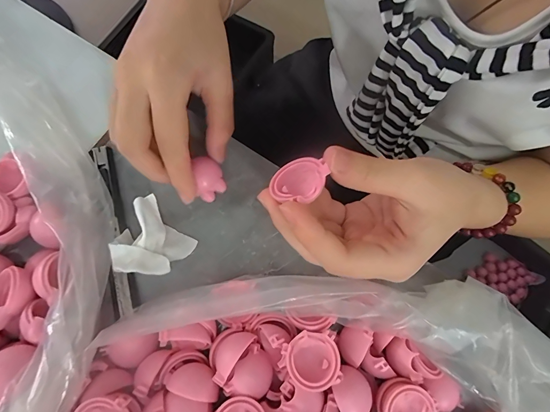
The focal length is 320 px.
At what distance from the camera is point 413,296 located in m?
0.189

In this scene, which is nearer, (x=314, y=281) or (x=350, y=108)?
(x=314, y=281)

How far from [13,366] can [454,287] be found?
24.4 centimetres

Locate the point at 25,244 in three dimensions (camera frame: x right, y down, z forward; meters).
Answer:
(-0.169, 0.026, 0.220)

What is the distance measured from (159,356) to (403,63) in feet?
0.849

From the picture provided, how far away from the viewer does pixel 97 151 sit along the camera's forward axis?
232 millimetres

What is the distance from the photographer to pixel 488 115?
0.235m

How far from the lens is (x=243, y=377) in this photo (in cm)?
17.9

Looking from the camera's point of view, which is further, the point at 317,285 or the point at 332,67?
the point at 332,67

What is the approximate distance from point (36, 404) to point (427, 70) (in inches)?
11.66

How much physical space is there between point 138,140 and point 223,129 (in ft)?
0.190

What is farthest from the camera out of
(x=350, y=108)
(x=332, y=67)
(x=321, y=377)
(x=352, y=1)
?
(x=332, y=67)

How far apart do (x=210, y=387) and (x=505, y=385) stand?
6.48 inches

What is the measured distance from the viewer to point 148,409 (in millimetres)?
174

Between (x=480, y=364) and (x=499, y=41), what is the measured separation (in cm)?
19.5

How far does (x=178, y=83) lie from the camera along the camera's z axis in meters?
0.188

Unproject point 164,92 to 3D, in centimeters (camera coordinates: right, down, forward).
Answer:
(-6.3, -6.5, 18.4)

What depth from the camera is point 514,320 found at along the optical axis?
0.605 ft

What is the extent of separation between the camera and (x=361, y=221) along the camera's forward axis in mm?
204

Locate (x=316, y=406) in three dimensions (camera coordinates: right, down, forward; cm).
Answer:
(2.3, 10.9, 17.6)

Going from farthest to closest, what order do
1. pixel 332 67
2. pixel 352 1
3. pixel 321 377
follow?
1. pixel 332 67
2. pixel 352 1
3. pixel 321 377

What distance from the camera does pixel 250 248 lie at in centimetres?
22.9

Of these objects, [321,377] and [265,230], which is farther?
[265,230]
